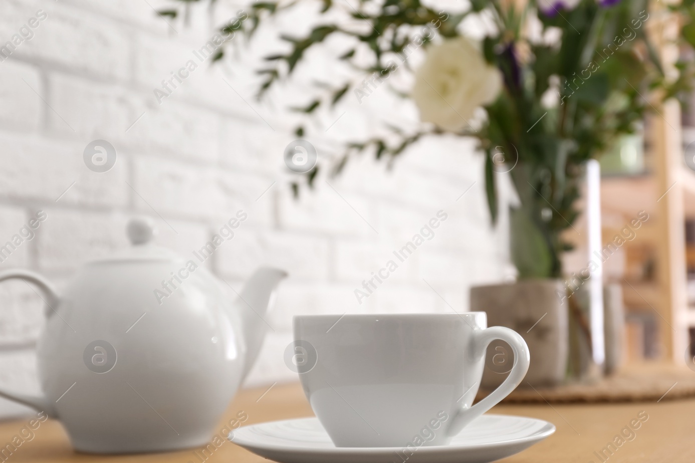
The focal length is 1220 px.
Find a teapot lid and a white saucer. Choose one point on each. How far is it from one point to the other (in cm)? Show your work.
Teapot lid: pixel (140, 244), depth ≈ 72.9 cm
White saucer: pixel (390, 461), depth ≈ 56.2 cm
Gap across the image ≈ 18.2 cm
Depth gap = 72.9 − 56.2 = 16.7 cm
Distance = √(gap across the image² + depth gap²) = √(18.2² + 16.7²) = 24.7 cm
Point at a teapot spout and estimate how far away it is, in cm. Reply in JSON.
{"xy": [256, 310], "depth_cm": 76.2}
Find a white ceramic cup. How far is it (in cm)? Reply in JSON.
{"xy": [399, 375], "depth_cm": 60.3}
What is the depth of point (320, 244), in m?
1.203
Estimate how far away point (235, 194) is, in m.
1.069
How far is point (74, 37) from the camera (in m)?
0.889
